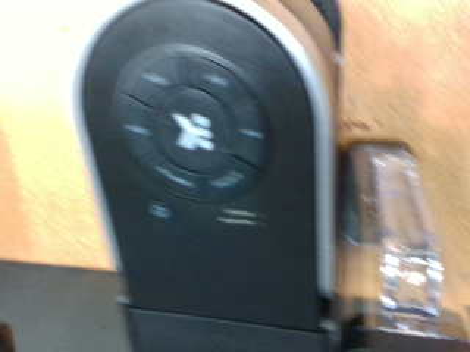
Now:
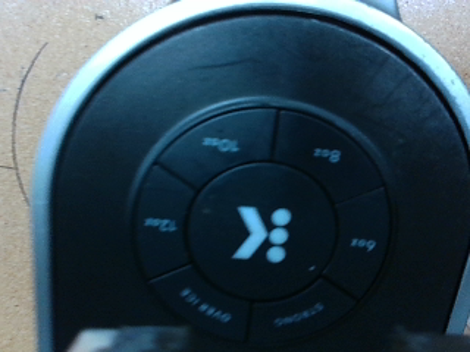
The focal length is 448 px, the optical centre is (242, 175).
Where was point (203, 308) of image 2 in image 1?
[169, 179]
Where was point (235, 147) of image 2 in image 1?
[169, 82]
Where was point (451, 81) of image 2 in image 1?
[280, 28]
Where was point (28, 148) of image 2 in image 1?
hidden
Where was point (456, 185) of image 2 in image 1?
[297, 93]
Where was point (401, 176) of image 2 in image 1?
[263, 90]
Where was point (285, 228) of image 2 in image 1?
[203, 127]
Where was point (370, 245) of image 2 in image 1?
[254, 135]
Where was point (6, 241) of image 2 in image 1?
hidden
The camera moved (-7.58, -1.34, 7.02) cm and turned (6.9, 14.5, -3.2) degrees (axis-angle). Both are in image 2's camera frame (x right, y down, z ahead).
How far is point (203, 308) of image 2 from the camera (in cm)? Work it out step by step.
In image 1: (169, 179)
Lens distortion: small
Without the rotation = (169, 179) rotated by (-6.9, -14.5, 3.2) degrees = (42, 228)
Parallax in x = 42 - 203 = -161 px
Pixels from centre = 42 - 242 = -200 px
Depth = (focal length * move right - pixels from centre * move ahead) / parallax = (448 * (-7.58) - (-200) * 7.02) / (-161) = (-3395.84 - (-1404)) / (-161) = -1991.84 / (-161) = 12.4 cm
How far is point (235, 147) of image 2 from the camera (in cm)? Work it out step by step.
In image 1: (169, 82)
Lens distortion: small
Without the rotation = (169, 82) rotated by (-6.9, -14.5, 3.2) degrees = (52, 125)
Parallax in x = 52 - 235 = -183 px
Pixels from centre = 52 - 242 = -190 px
Depth = (focal length * move right - pixels from centre * move ahead) / parallax = (448 * (-7.58) - (-190) * 7.02) / (-183) = (-3395.84 - (-1333.8)) / (-183) = -2062.04 / (-183) = 11.3 cm
